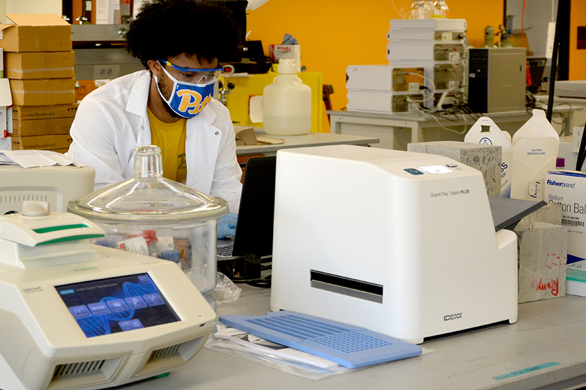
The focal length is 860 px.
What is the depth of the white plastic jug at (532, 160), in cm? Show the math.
Edges: (537, 108), (535, 201)
Physical size ≈ 23.2 cm
Apparent size = sqrt((537 - 535)^2 + (201 - 108)^2) = 93 px
Depth = focal length * physical size / apparent size = 860 * 23.2 / 93 = 214.5 cm
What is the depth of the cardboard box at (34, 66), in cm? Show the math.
Edges: (4, 66), (74, 64)
Physical size ≈ 30.9 cm
Apparent size = sqrt((74 - 4)^2 + (66 - 64)^2) = 70 px
Depth = focal length * physical size / apparent size = 860 * 30.9 / 70 = 379.6 cm
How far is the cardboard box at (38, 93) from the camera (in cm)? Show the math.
Edges: (11, 92), (74, 92)
Physical size ≈ 27.8 cm
Apparent size = 74 - 11 = 63 px
Depth = focal length * physical size / apparent size = 860 * 27.8 / 63 = 379.5 cm
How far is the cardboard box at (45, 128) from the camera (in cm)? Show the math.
Edges: (11, 128), (71, 125)
Physical size ≈ 26.8 cm
Apparent size = sqrt((71 - 11)^2 + (128 - 125)^2) = 60 px
Depth = focal length * physical size / apparent size = 860 * 26.8 / 60 = 384.1 cm
